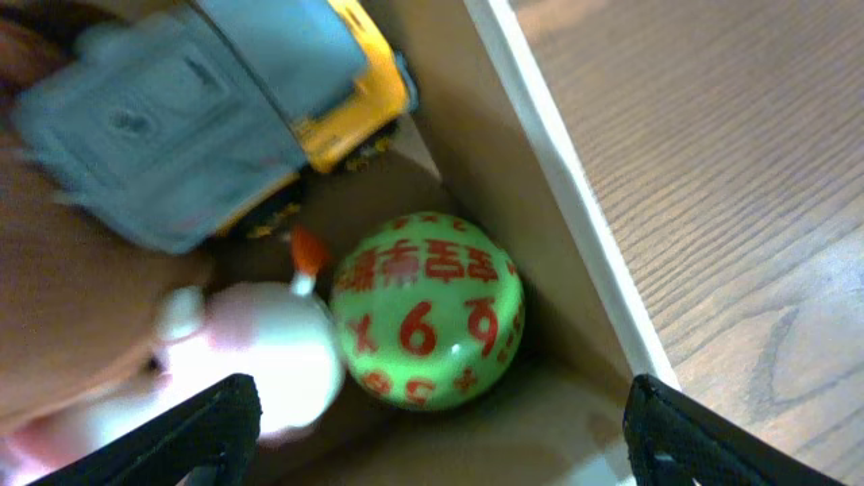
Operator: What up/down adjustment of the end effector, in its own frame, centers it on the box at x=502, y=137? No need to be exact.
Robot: Move the gripper 0.05 metres up.
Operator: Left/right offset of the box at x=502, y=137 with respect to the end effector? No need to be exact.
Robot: Best guess: 0.02 metres to the right.
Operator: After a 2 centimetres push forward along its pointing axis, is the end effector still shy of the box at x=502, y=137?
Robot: Yes
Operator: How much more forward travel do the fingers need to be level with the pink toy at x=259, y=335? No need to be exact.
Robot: Looks like 0.04 metres.
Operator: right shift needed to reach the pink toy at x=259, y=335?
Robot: No
